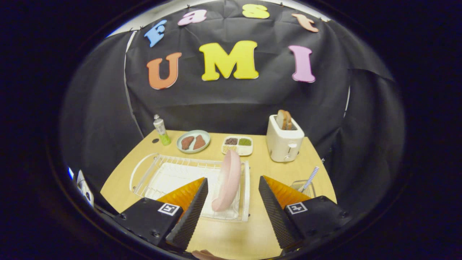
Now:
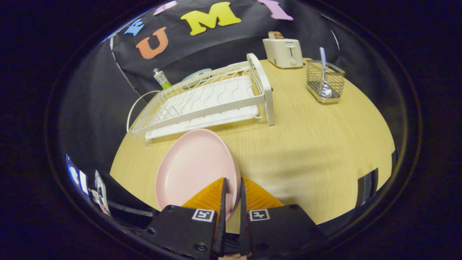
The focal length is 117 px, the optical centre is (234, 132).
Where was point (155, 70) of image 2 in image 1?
[156, 117]
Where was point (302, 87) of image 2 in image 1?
hidden
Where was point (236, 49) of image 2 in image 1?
[241, 114]
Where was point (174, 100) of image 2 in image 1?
[169, 168]
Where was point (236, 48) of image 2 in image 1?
[240, 113]
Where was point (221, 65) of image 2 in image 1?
[220, 128]
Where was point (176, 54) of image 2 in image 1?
[180, 97]
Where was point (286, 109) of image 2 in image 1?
[257, 215]
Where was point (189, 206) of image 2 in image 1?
on the gripper
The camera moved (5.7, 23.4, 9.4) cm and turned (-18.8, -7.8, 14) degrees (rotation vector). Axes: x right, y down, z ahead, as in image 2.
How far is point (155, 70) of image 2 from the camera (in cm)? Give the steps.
In image 1: (156, 117)
Lens distortion: too large to triangulate
Depth ≈ 42.7 cm
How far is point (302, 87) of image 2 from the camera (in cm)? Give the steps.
In image 1: hidden, so can't triangulate
Depth ≈ 28.3 cm
